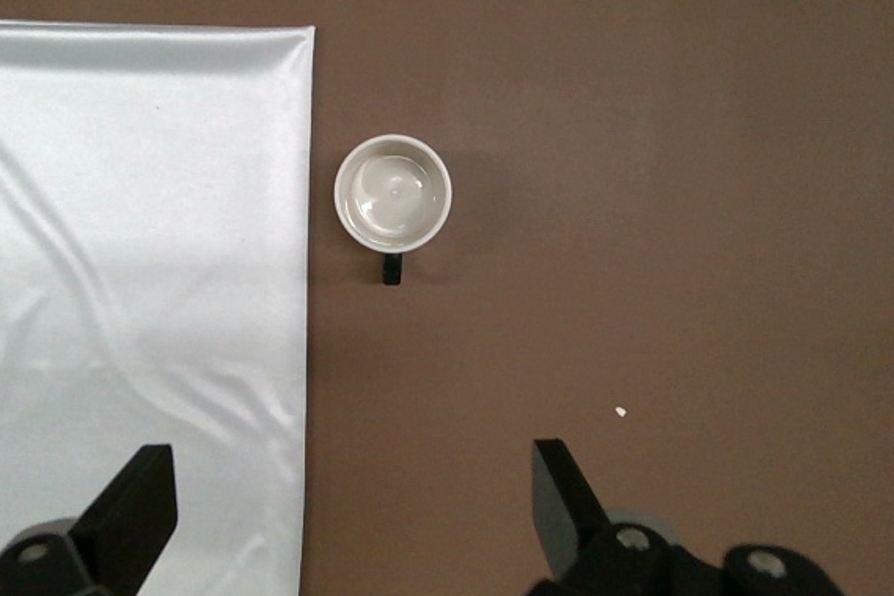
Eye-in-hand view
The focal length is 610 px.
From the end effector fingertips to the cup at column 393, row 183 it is 42.3 cm.
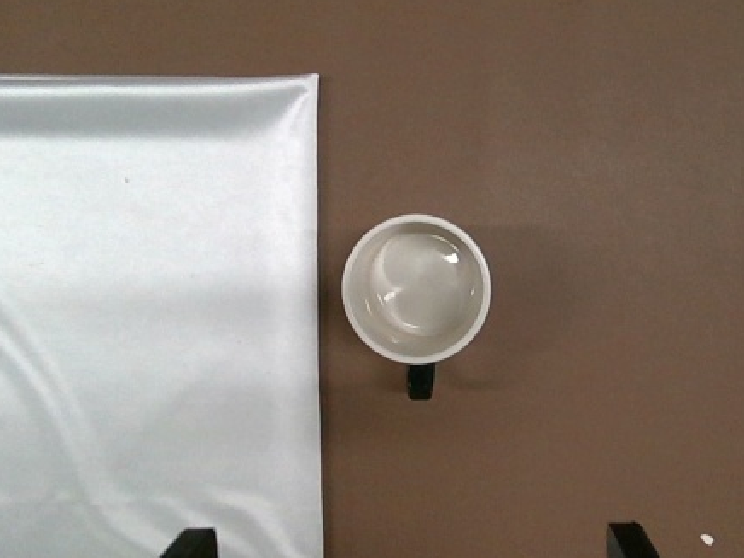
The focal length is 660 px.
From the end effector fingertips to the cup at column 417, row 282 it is 34.6 cm.
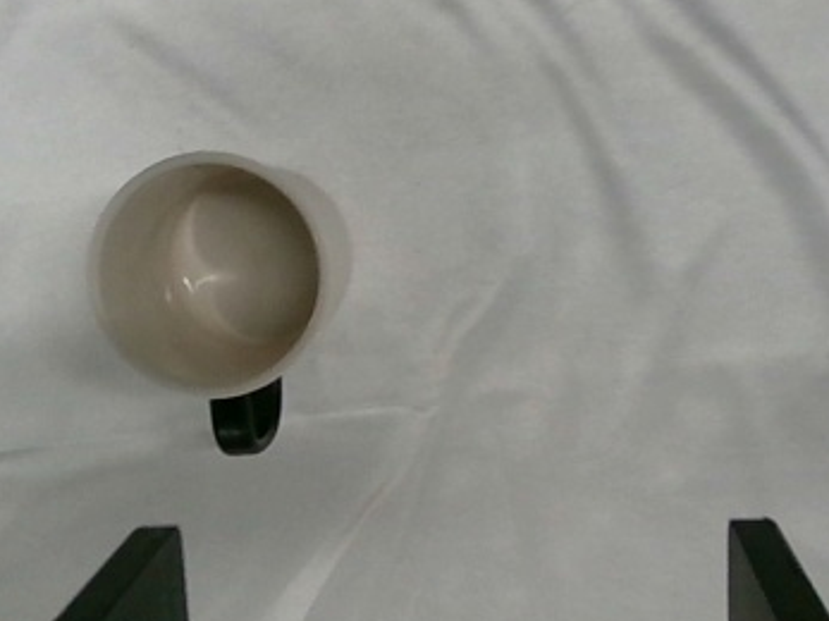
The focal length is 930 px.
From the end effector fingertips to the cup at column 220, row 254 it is 30.8 cm.
